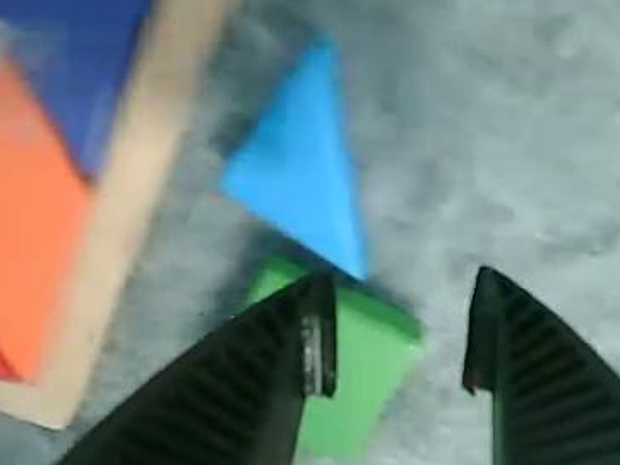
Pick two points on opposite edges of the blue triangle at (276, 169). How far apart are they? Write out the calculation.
Actual span: about 2.4 cm
Endpoints: (221, 178), (350, 158)
Apparent span = sqrt((350 - 221)^2 + (178 - 158)^2) = 131 px
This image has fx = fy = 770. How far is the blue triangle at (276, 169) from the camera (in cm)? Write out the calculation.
Distance = focal length * actual span / apparent span = 770 * 2.4 / 131 = 14.1 cm
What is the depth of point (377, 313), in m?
0.156
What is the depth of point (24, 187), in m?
0.143
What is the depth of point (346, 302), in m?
0.154
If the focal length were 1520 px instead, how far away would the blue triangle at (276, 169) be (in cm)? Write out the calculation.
Distance = focal length * actual span / apparent span = 1520 * 2.4 / 131 = 27.8 cm
